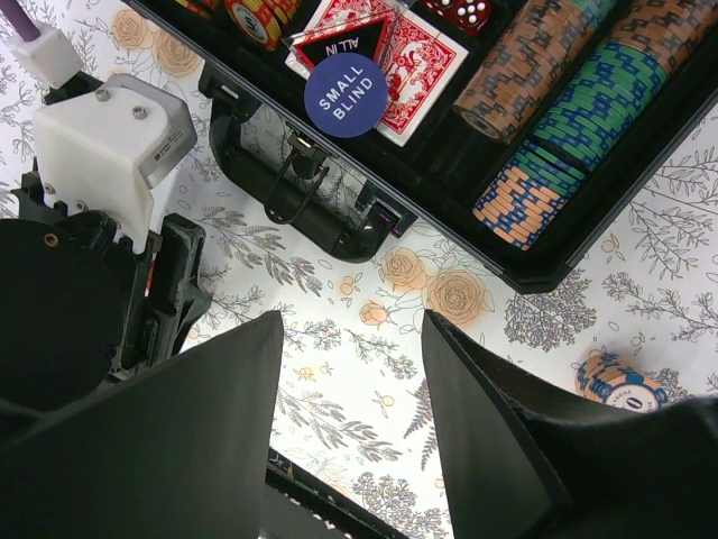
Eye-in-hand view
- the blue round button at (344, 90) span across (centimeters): 4.8
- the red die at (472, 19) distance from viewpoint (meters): 0.245
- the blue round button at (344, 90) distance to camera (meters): 0.248
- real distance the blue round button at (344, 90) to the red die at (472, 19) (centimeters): 8.2
